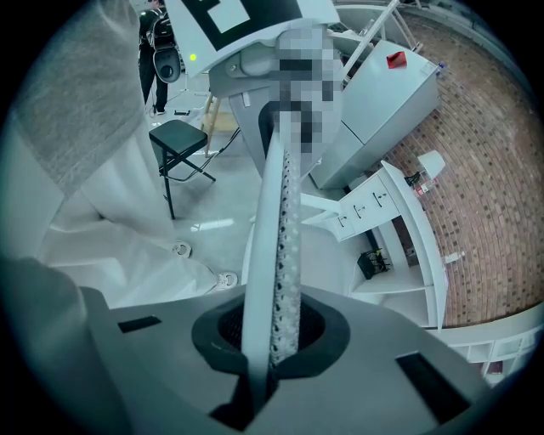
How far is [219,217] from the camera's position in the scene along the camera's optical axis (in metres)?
0.901

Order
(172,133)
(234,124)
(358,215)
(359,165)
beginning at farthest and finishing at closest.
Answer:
(359,165)
(234,124)
(358,215)
(172,133)

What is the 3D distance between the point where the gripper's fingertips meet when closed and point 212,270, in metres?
0.803

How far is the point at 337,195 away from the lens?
1.511 m

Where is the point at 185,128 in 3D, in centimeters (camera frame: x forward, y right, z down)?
(63.5, -57.2, -58.0)

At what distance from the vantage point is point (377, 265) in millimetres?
1226

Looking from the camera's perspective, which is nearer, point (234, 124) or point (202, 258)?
point (202, 258)

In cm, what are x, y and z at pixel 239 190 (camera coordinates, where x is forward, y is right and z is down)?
(104.9, -29.3, -23.0)

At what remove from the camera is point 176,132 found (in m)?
0.599

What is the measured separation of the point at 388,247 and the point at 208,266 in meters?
1.585

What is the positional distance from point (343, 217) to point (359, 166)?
62.2 cm

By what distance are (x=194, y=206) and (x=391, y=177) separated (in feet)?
4.425

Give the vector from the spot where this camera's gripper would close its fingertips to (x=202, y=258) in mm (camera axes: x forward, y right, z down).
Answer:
(648, -458, 214)

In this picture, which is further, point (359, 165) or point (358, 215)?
point (359, 165)

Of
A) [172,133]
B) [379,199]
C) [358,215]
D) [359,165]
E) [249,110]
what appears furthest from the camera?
[359,165]

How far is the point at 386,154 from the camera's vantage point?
1.055m

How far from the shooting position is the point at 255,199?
1065mm

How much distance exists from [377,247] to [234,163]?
188.0 cm

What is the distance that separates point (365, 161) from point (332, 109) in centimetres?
145.1

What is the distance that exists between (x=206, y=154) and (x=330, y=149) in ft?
3.889

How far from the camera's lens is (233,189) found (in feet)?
3.389

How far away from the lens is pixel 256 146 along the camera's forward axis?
0.381 feet

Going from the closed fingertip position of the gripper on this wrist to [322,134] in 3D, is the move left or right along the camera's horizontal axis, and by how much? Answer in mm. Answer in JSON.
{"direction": "right", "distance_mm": 47}

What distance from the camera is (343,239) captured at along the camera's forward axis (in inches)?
42.14

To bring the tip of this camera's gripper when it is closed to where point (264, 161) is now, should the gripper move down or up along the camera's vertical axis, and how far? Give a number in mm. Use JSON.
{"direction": "up", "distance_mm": 113}

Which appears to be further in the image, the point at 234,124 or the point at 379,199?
the point at 234,124

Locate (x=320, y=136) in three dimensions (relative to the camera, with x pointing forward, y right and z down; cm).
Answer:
(9.3, 3.9, -6.8)
